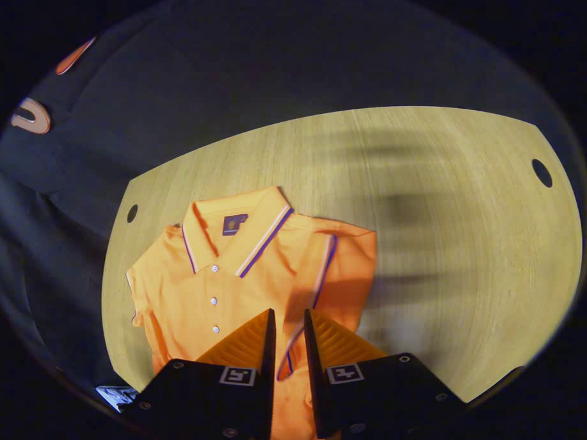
depth reading for point (x=248, y=279) = 22.2 cm
excess range of point (x=154, y=174) relative to point (x=326, y=304) = 25.9 cm
estimated depth of point (x=315, y=300) = 18.3 cm
point (x=159, y=238) distance from lens = 31.1 cm
depth reading for point (x=272, y=270) = 21.5 cm
Euclidean distance point (x=326, y=304) to point (x=159, y=238) = 30.7 cm
camera-to-point (x=111, y=176) distance = 41.5 cm
